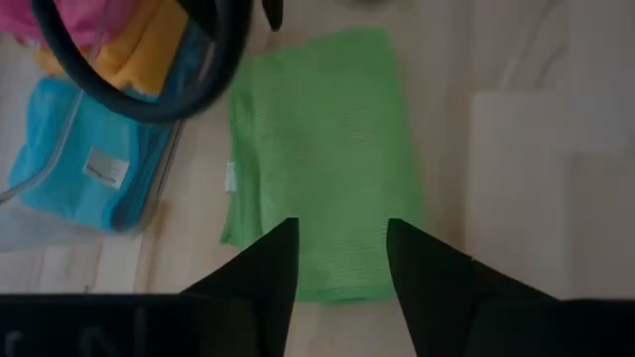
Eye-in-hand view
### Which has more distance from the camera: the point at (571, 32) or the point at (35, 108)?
The point at (35, 108)

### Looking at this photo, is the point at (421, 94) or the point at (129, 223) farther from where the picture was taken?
The point at (129, 223)

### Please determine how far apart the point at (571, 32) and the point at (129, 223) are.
31.8 cm

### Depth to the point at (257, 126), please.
19.1 cm

